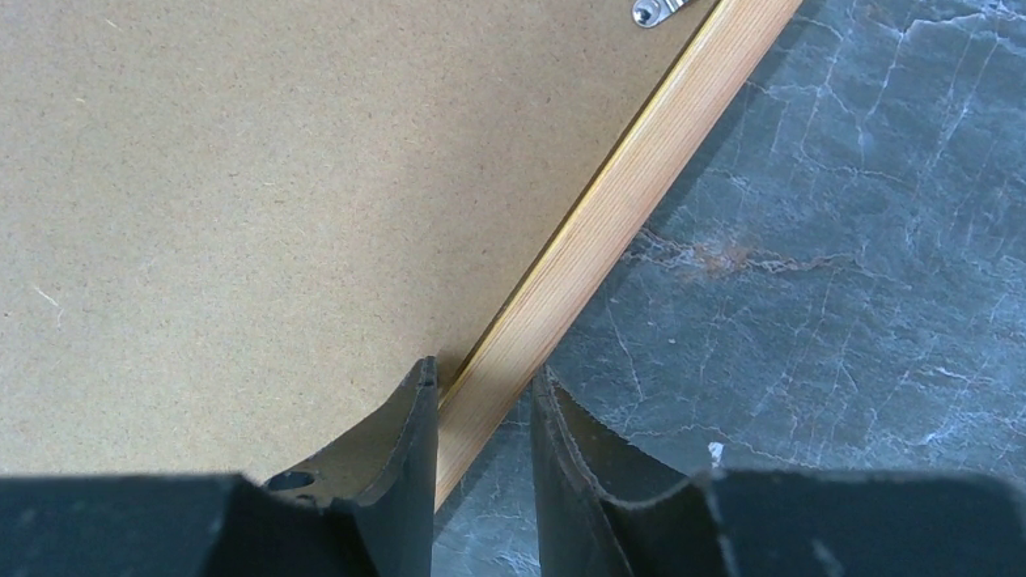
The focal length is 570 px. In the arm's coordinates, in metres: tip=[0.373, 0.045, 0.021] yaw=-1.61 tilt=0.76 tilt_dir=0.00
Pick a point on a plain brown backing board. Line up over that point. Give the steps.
Plain brown backing board: pixel (265, 178)
Spot straight below the gripper: (487, 371)
Gap right in the image ~ -0.060 m
Gap up in the image ~ 0.052 m
Image right, in the arm's axes = (cos(yaw), sin(yaw)) = (cos(-1.61), sin(-1.61)) = (-0.039, -0.999)
Image up, in the arm's axes = (-sin(yaw), cos(yaw)) = (0.999, -0.039)
Move = gap right * image right + gap up * image up = -0.060 * (-0.039, -0.999) + 0.052 * (0.999, -0.039) = (0.054, 0.058) m
Target = tip + move = (0.373, 0.045) + (0.054, 0.058) = (0.427, 0.103) m
Length of the move = sqrt(0.054**2 + 0.058**2) = 0.079 m
Lined up already (within 0.02 m)? 0.079 >= 0.02, so no
